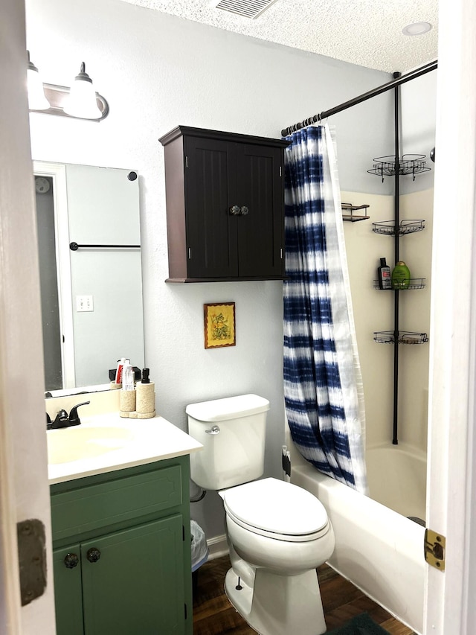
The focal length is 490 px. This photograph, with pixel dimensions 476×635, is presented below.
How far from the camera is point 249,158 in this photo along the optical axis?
7.56 feet

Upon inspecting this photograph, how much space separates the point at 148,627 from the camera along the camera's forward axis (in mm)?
1731

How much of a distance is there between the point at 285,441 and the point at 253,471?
39 centimetres

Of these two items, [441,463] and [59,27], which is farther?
[59,27]

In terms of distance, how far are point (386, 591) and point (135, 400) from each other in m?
1.38

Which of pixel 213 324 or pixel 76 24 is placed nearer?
pixel 76 24

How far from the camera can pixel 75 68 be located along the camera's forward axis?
2055mm

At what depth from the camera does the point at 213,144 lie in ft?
7.21

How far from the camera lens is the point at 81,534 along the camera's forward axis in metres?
1.59

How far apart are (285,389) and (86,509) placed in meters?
1.32

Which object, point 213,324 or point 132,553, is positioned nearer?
point 132,553

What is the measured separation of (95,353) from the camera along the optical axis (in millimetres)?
2178

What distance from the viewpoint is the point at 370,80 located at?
2895mm

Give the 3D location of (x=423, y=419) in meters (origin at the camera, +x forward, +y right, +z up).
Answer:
(3.01, 1.15, -0.63)

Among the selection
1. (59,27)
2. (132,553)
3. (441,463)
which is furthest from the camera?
(59,27)

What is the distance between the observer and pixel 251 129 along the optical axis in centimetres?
253

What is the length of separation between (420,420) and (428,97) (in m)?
1.94

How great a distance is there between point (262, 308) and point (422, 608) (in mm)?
1521

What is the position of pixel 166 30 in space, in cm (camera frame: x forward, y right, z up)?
(224, -33, 132)

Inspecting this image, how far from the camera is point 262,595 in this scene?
2.02m

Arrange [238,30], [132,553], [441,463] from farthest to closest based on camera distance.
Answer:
[238,30] → [132,553] → [441,463]

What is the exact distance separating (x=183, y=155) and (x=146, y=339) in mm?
854

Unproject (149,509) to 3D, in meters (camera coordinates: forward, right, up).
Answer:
(1.71, -0.31, -0.67)
